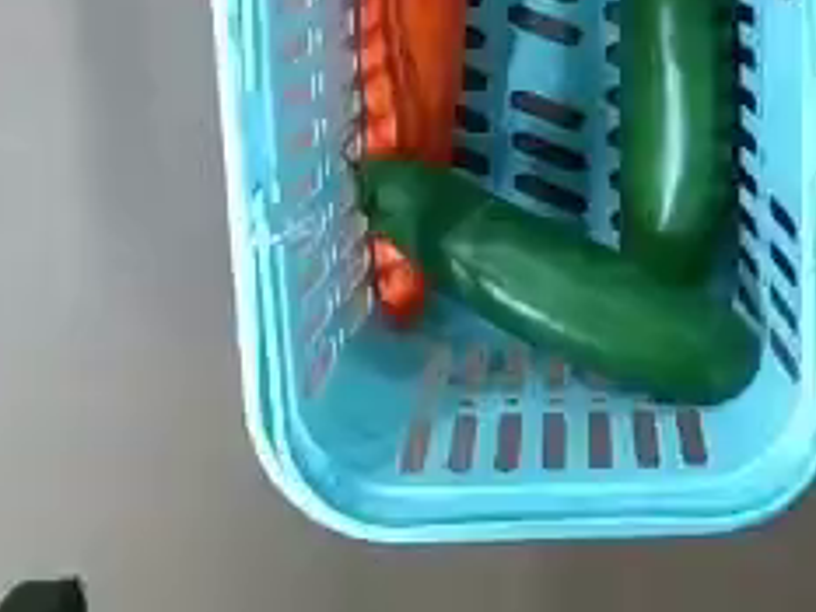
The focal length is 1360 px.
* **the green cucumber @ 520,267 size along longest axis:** 16.5 centimeters
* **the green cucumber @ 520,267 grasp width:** 4.7 centimeters
